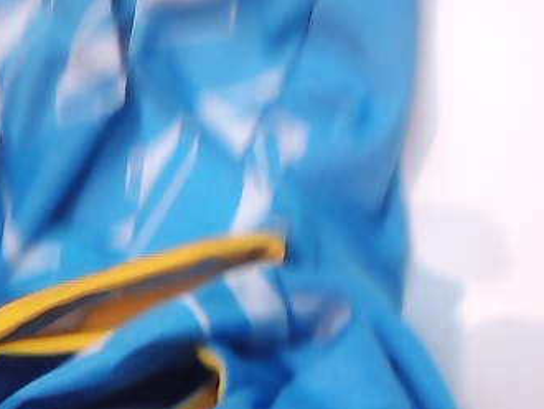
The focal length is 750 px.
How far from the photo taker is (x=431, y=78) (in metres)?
0.268

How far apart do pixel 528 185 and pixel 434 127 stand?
3.9 cm

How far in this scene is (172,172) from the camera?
0.311m

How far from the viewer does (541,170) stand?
24.1 centimetres

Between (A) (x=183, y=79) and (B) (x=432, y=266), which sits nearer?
(B) (x=432, y=266)

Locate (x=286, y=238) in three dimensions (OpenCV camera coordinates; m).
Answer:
(0.005, 0.012, 0.264)

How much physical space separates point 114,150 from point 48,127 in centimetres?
3.8

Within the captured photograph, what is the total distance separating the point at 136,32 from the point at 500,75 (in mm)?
164

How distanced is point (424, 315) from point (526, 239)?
0.041m

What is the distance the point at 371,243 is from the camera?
0.270m

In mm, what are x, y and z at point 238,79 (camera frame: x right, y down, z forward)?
(-14, -50, 310)

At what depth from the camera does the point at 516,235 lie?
24.0 centimetres

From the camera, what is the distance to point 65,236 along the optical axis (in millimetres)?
327

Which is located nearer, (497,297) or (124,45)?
(497,297)

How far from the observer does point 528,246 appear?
0.777 ft

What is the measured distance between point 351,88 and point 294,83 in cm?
2.5

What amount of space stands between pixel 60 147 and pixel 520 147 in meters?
0.201

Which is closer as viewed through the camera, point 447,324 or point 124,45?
point 447,324

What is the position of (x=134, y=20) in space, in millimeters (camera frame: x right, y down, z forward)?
(-61, -82, 343)

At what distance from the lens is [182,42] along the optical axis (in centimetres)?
32.9

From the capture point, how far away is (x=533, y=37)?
9.98 inches
